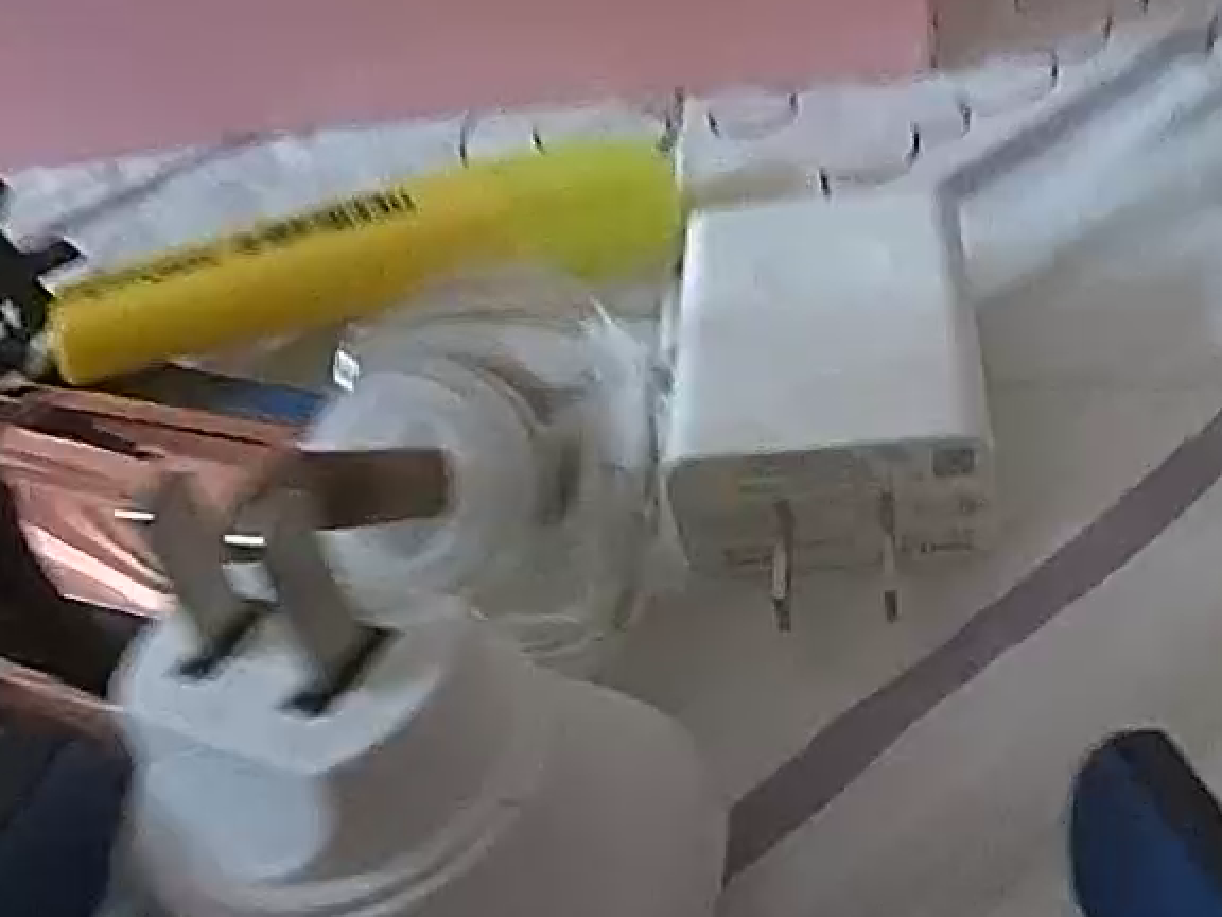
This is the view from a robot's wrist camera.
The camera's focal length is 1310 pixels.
How wide is the white plug adapter at column 824, row 381, for grasping purposes? Give it in m. Roughly is fine. Answer in JSON.
Answer: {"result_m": 0.04}
